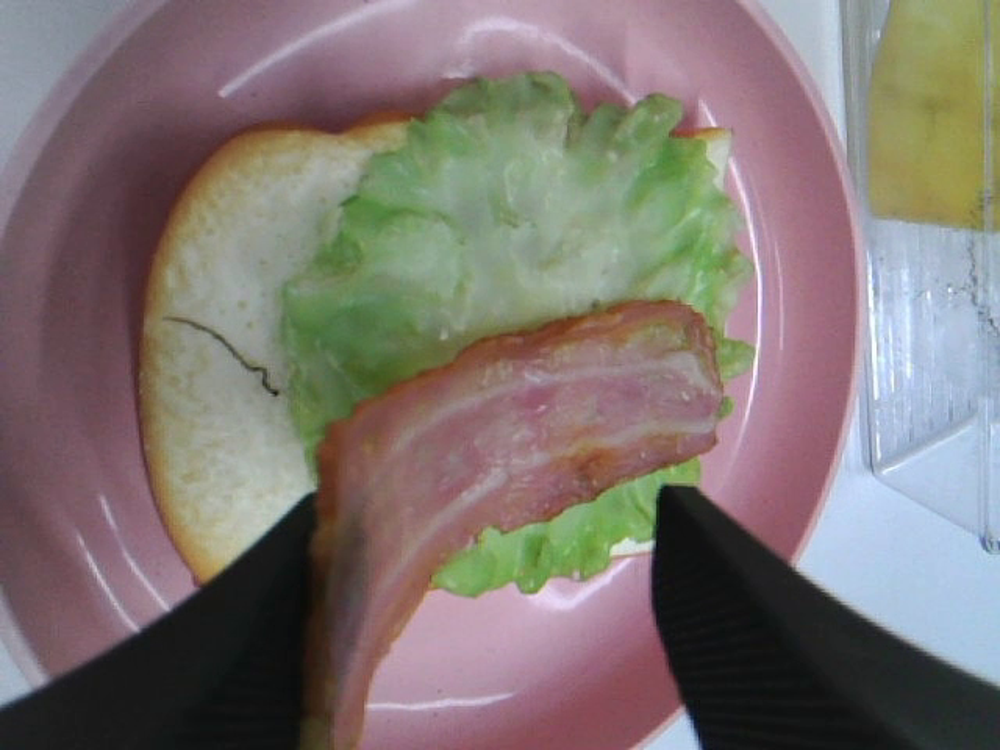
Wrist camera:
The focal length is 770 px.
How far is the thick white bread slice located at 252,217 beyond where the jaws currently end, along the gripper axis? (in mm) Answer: Around 38 millimetres forward.
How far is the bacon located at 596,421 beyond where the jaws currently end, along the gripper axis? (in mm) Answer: Around 53 millimetres forward.
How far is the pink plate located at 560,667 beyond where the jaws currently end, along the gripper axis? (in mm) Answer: Around 67 millimetres forward.
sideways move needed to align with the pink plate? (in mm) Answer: 19 millimetres right, approximately.
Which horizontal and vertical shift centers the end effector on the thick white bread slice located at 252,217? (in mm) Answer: 44 millimetres left and 43 millimetres up.
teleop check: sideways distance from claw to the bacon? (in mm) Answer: Should be 23 millimetres right.
